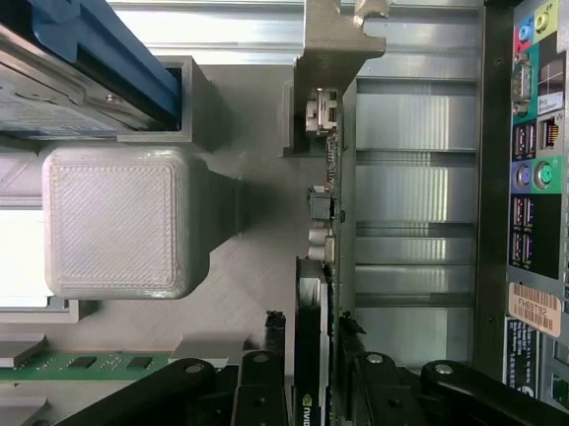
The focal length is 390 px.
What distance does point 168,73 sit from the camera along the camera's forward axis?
15.9 cm

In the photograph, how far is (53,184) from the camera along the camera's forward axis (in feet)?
0.233

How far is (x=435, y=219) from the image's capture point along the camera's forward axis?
216 mm

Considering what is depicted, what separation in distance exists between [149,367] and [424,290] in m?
0.152

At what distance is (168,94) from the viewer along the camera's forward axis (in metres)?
0.161

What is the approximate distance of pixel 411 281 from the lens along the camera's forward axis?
21.7 centimetres

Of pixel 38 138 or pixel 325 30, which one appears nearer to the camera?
pixel 325 30

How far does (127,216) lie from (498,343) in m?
0.206

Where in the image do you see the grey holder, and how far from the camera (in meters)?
(125, 225), 0.070 meters

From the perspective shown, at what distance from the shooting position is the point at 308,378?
5.23 inches

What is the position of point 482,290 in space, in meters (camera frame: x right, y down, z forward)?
(0.105, 0.041, 0.203)

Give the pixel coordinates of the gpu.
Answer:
(335, 167)

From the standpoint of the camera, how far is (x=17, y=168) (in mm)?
209

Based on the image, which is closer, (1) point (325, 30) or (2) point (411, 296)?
(1) point (325, 30)

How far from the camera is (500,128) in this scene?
0.196 metres

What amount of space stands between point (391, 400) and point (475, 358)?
15.2 cm

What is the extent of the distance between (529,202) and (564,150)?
1.24 inches

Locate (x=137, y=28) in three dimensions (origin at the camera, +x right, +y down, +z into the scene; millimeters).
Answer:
(-82, -103, 214)

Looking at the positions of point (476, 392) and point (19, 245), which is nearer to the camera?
point (476, 392)
